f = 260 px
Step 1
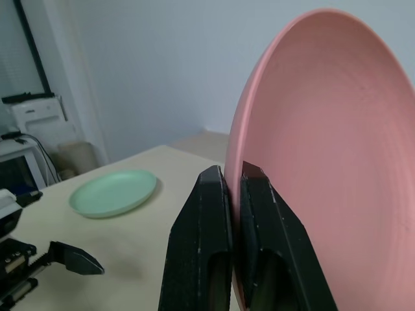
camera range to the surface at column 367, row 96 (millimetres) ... 165
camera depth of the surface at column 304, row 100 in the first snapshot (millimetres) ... 139
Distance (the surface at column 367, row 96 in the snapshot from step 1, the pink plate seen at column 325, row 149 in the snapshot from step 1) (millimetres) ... 51
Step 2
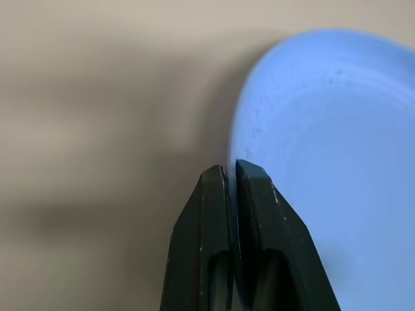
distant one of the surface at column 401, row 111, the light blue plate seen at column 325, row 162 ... surface at column 401, row 111
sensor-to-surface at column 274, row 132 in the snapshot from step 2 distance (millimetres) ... 125
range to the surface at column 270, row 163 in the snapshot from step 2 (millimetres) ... 117
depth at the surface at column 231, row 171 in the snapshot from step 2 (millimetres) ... 94
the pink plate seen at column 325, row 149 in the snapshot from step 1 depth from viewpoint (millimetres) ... 152
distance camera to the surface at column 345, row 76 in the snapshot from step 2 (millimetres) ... 152
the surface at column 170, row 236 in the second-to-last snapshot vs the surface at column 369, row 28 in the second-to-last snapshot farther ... surface at column 369, row 28 in the second-to-last snapshot
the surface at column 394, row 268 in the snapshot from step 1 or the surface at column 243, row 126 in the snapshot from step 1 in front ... surface at column 243, row 126 in the snapshot from step 1
